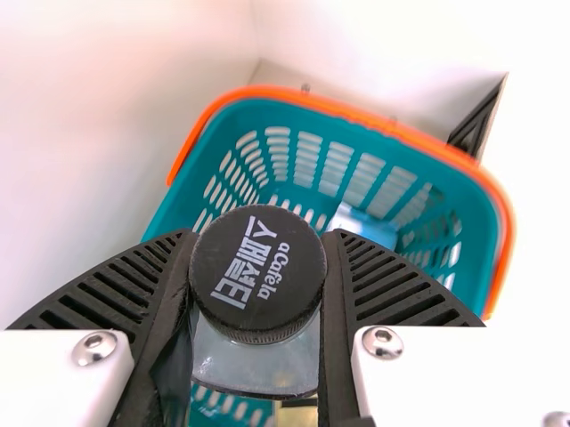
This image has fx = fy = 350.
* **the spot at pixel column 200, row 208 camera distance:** 32.4 cm
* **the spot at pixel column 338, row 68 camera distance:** 48.3 cm
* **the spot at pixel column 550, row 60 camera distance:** 34.3 cm
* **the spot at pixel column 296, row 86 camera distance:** 53.1 cm
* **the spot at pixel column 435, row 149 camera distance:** 30.2 cm
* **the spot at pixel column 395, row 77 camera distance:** 45.2 cm
